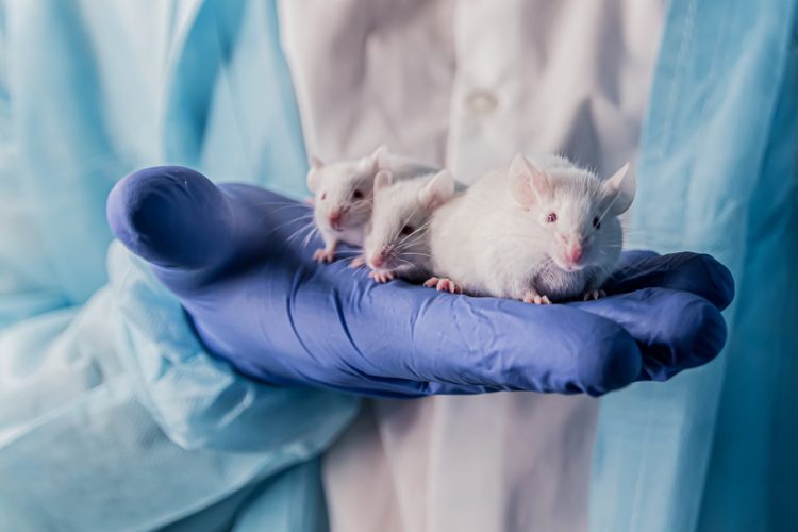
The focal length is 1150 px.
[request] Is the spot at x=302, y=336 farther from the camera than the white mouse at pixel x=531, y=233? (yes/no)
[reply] yes
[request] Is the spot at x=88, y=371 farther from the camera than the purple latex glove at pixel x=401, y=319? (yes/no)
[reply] yes
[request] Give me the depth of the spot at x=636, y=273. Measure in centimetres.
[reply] 38.1 cm
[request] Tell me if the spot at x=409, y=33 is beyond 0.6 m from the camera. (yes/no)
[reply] no
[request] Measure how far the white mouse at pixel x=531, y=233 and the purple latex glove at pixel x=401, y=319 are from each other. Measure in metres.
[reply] 0.058 m
